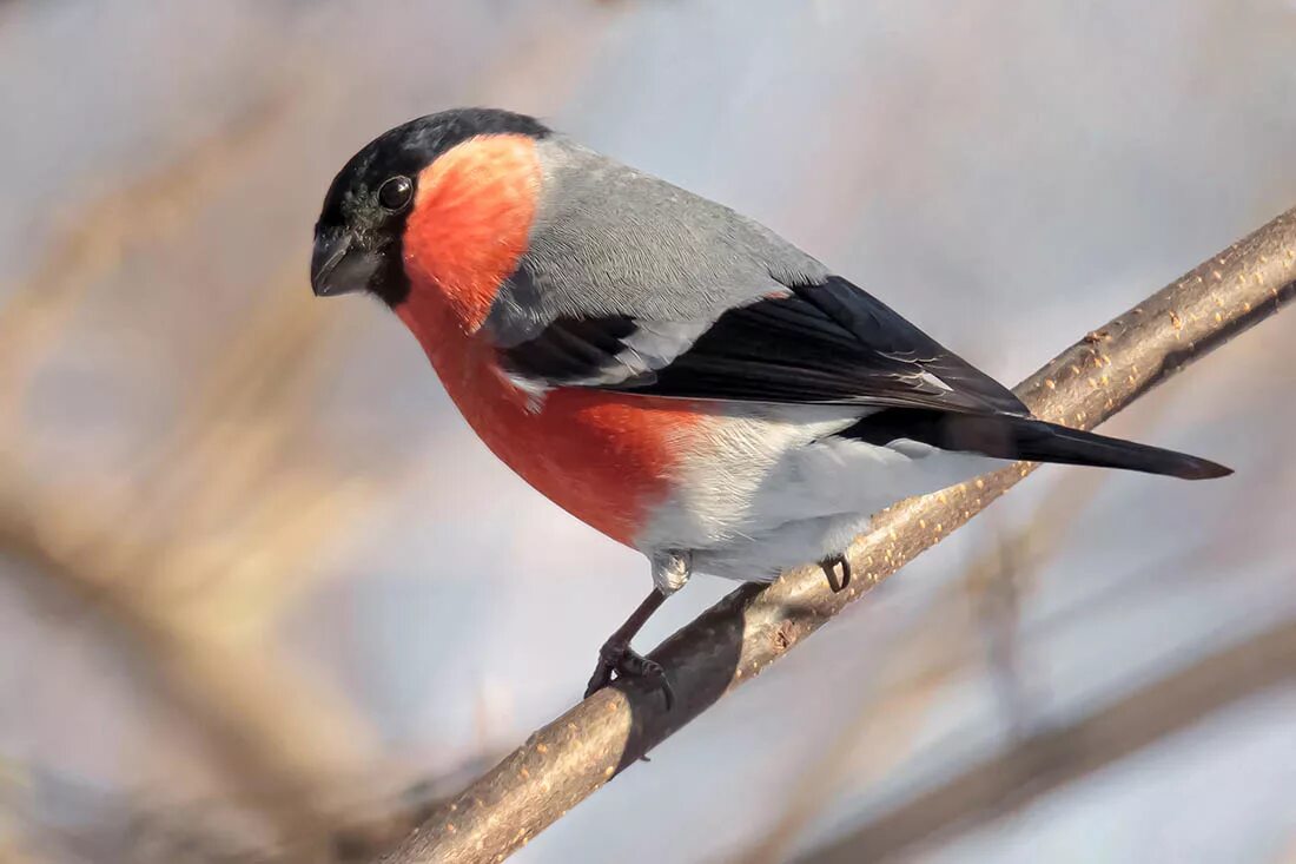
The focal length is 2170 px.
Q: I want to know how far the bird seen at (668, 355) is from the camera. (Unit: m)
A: 0.329
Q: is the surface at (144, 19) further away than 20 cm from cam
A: yes
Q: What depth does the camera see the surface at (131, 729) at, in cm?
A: 41.3
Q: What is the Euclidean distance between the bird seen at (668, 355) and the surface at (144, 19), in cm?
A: 15.6
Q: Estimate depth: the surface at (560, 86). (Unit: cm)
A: 43.3
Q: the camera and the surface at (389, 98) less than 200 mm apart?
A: no
